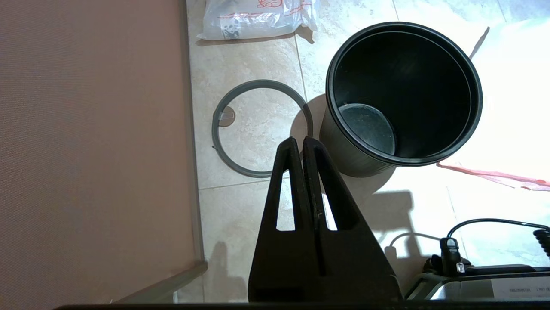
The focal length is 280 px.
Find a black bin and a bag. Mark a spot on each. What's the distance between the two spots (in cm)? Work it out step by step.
Black bin: at (404, 112), depth ≈ 67.2 cm
Bag: at (237, 18), depth ≈ 76.4 cm
Offset across the image ≈ 49.8 cm
Depth offset = 76.4 - 67.2 = 9.2 cm
Total distance = √(offset across the image² + depth offset²) = √(49.8² + 9.2²) = 50.6 cm
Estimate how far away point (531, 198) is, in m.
0.685
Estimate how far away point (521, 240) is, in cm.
66.2
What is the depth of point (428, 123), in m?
0.581
